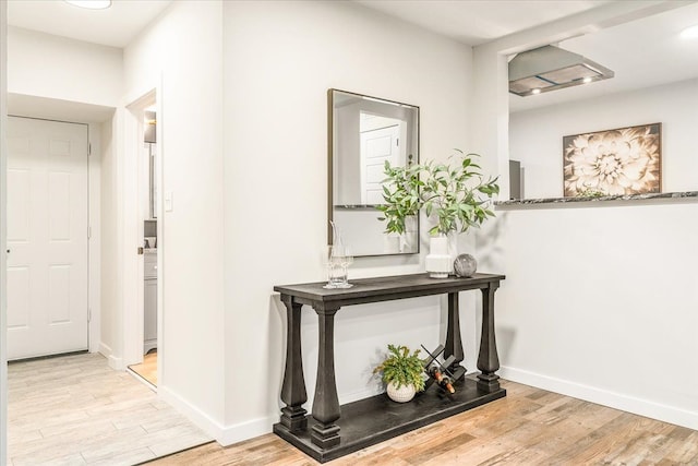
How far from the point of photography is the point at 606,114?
16.3 ft

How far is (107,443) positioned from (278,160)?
163cm

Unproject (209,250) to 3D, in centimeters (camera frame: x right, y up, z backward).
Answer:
(-70, -9, -249)

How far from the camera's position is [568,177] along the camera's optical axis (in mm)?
5215

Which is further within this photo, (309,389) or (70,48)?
(70,48)

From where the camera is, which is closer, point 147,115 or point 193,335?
point 193,335

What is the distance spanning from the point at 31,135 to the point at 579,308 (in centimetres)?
423

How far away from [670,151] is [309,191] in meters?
3.66

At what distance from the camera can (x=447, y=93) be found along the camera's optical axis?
345 cm

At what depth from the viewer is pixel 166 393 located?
9.76 feet

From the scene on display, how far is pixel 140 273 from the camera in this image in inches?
145

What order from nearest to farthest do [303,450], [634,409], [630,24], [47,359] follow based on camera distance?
[303,450], [634,409], [630,24], [47,359]

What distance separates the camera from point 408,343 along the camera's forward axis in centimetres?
320

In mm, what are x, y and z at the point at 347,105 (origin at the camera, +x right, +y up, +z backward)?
(-9, 732, -2830)

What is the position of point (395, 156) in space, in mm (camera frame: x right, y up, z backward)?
(291, 480, -3098)

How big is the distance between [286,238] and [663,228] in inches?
81.6

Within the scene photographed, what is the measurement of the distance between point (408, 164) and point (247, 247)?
4.09ft

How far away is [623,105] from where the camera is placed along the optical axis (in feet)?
15.9

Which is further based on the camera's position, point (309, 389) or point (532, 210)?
point (532, 210)

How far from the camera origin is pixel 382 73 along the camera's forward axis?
3.05m

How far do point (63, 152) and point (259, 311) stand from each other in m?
2.67

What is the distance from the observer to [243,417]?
2451 mm

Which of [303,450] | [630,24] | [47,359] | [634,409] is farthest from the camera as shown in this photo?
[47,359]
